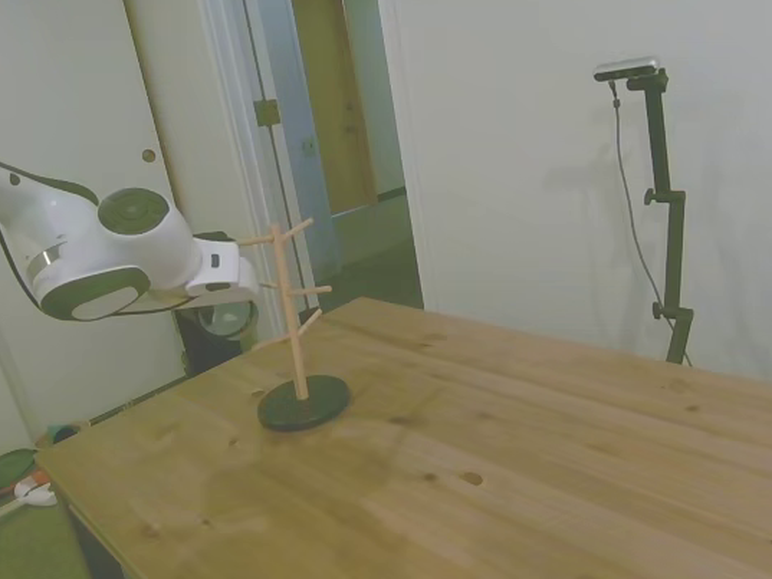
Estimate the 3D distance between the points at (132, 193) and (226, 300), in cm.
24.6
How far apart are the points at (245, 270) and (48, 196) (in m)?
0.253
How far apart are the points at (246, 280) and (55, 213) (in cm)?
24.5
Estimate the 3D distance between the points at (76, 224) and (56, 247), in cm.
3.7
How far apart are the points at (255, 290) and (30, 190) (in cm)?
30.2
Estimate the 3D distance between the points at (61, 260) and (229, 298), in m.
0.246
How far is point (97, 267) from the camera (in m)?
0.634
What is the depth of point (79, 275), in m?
0.629
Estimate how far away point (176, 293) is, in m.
0.745
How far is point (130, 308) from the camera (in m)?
0.807
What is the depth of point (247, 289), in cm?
81.8
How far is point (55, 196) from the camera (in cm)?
66.8
